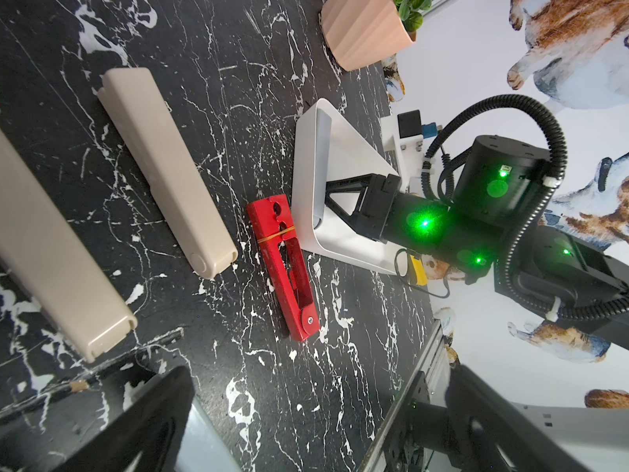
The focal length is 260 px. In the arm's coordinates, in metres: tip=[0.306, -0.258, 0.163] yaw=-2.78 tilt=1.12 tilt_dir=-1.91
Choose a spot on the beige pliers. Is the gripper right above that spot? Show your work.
Beige pliers: at (35, 229)
Where the gripper would land: (148, 349)
Offset right in the image ≈ -0.071 m
Offset up in the image ≈ 0.058 m
Image right, in the arm's axes = (cos(yaw), sin(yaw)) = (cos(-2.78), sin(-2.78)) = (-0.935, -0.354)
Image up, in the arm's axes = (-sin(yaw), cos(yaw)) = (0.354, -0.935)
Move = offset right × image right + offset up × image up = -0.071 × (-0.935, -0.354) + 0.058 × (0.354, -0.935) = (0.087, -0.029) m
Target = tip + move = (0.306, -0.258) + (0.087, -0.029) = (0.393, -0.287) m
Distance to move = √(0.087² + (-0.029)²) = 0.092 m
Lined up (within 0.02 m)? 0.092 ≥ 0.02, so no
